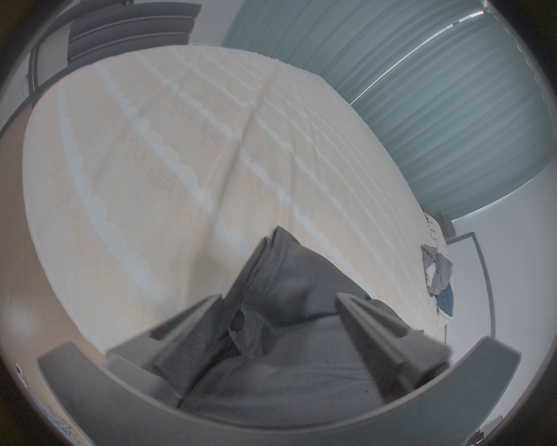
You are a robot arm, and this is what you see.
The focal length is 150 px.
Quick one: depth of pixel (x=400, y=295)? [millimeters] Pixel (x=400, y=295) sits about 263 mm away.
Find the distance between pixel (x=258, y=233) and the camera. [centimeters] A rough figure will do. The depth is 14 cm.
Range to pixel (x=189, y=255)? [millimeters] Somewhere near 100 mm.
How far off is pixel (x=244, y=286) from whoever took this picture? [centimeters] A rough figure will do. Close to 11 cm.
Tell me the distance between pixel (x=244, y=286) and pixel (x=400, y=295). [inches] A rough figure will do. It comes to 14 in.
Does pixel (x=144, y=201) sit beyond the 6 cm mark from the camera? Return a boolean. True
